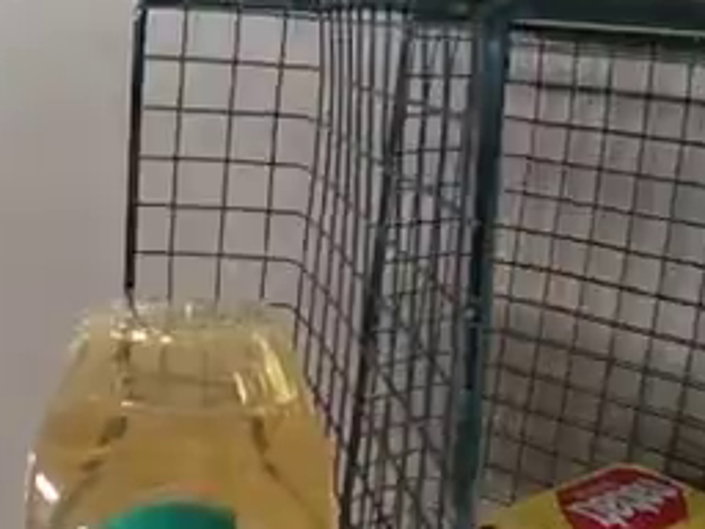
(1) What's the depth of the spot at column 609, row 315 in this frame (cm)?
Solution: 38.1 cm
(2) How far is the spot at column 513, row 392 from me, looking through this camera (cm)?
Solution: 40.5 cm
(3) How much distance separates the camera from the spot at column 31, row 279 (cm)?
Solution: 58.0 cm
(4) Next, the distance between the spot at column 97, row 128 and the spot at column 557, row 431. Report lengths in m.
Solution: 0.276 m
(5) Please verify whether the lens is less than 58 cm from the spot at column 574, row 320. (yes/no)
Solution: yes
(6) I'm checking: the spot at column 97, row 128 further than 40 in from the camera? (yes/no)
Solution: no
